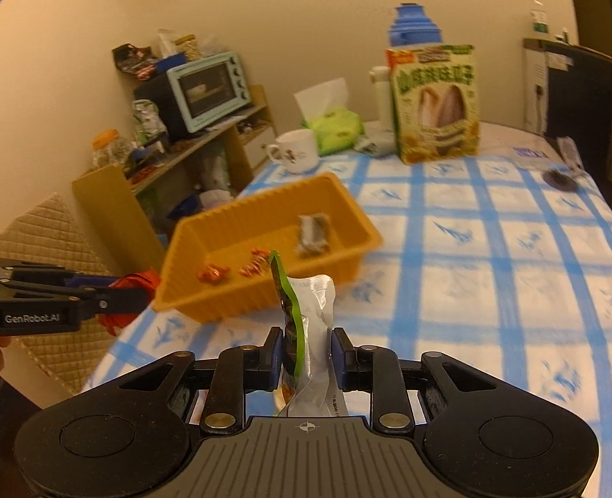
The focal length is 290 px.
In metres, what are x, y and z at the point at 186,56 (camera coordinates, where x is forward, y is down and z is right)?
(0.992, -0.817, -0.500)

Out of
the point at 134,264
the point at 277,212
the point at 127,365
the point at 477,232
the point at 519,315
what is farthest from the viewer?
the point at 134,264

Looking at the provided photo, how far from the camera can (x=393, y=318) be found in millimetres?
307

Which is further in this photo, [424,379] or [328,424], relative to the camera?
[424,379]

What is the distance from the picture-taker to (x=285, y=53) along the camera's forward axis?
3.849 ft

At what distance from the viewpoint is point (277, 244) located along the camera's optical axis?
0.462m

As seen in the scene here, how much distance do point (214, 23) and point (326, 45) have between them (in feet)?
1.927

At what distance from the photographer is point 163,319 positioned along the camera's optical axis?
0.390 meters

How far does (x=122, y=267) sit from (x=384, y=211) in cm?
110.2

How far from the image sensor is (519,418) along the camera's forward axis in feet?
0.152

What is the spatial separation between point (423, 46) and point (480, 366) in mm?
527

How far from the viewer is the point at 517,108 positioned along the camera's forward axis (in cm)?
92.4

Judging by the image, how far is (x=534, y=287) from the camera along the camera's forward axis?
0.280 metres

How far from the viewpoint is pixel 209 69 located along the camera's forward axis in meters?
1.098

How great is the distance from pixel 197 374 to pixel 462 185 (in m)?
0.537

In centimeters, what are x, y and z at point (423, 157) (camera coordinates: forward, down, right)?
(57.3, -19.4, 24.7)

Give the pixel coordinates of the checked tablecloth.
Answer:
[487, 267]

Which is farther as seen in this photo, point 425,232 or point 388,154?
point 388,154
